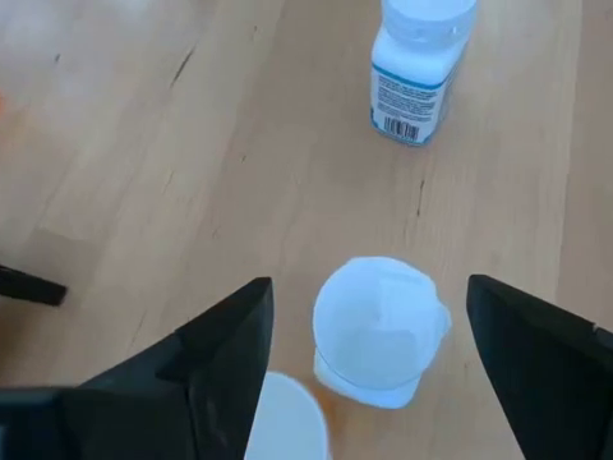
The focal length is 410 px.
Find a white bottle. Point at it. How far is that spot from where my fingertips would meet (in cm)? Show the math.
Where the fingertips would meet: at (378, 300), depth: about 10.9 cm
White bottle: at (422, 40), depth: about 16.7 cm
Forward = object depth - fingertip depth = 16.7 - 10.9 = 5.8 cm
Right of the fingertips: about 2.3 cm
Down from the fingertips: about -9.6 cm
Straight-line distance = sqrt(forward^2 + right^2 + down^2) = sqrt(5.8^2 + 2.3^2 + (-9.6)^2) = 11.4 cm
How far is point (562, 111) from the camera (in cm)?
23.4
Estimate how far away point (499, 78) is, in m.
0.244
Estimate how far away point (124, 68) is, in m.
0.268
